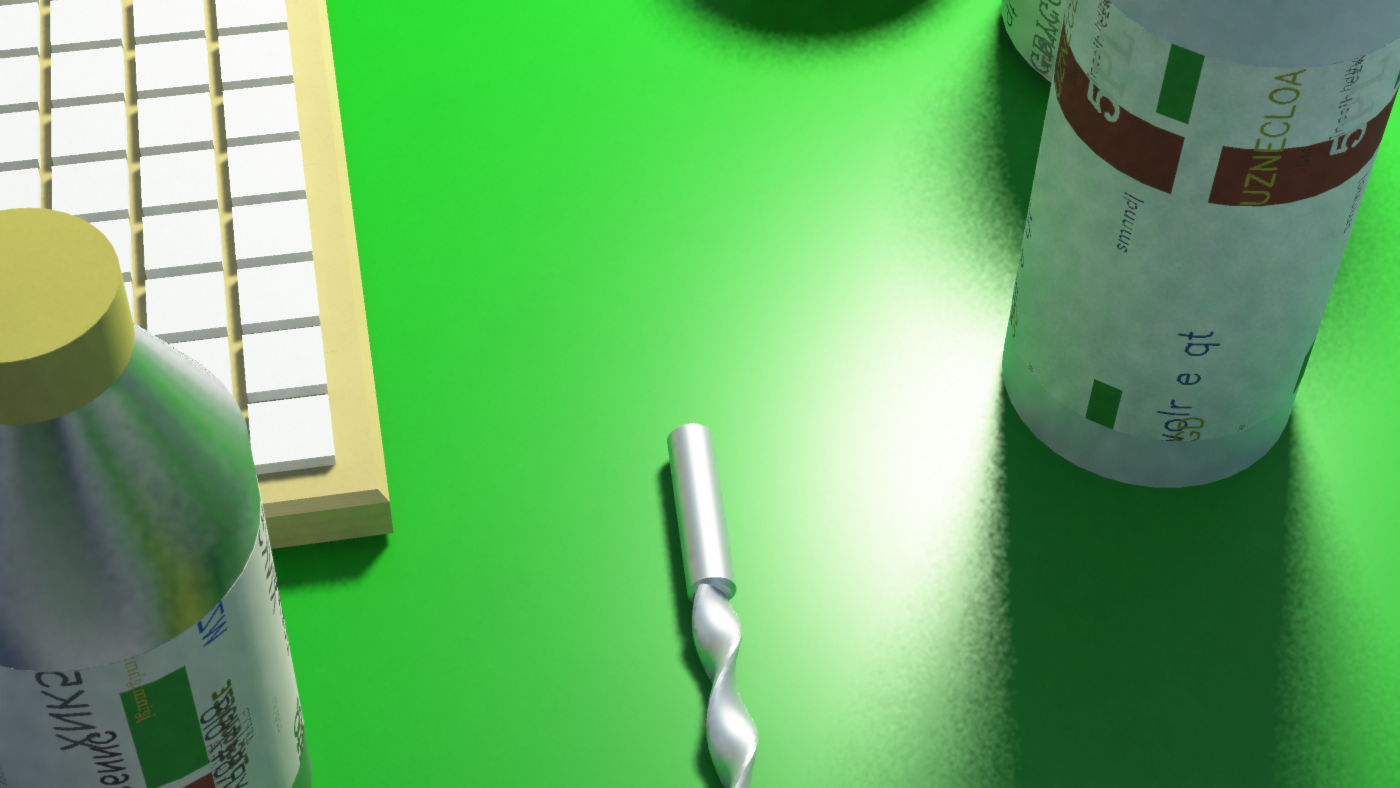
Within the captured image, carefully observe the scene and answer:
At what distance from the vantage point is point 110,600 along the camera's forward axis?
1.110 ft

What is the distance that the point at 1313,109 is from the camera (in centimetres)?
40.1

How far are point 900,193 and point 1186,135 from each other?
132 millimetres

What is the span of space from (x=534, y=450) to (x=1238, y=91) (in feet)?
0.539

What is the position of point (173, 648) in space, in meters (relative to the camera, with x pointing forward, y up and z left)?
(0.353, -0.039, 0.080)

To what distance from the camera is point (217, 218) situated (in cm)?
49.9

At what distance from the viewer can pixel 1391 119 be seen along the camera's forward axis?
1.821 ft

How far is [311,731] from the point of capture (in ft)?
1.427

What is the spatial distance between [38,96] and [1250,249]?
272mm

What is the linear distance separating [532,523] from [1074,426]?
0.112m

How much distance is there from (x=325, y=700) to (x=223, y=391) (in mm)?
97

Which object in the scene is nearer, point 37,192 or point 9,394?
point 9,394

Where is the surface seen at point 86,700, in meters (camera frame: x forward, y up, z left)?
(0.353, -0.047, 0.093)

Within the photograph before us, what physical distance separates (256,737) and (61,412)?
0.275ft

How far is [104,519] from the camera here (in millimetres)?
335

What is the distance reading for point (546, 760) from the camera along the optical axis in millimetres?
432

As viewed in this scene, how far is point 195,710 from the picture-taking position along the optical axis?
367 millimetres

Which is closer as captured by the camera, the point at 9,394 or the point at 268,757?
the point at 9,394

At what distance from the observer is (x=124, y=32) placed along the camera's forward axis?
0.543 meters

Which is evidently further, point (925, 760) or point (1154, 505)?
point (1154, 505)

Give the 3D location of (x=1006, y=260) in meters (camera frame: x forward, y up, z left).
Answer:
(0.521, 0.030, -0.069)

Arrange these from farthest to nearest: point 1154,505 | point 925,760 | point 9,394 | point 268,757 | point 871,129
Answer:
point 871,129 > point 1154,505 > point 925,760 > point 268,757 > point 9,394

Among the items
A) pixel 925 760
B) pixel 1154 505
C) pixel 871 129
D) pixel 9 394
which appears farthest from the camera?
pixel 871 129
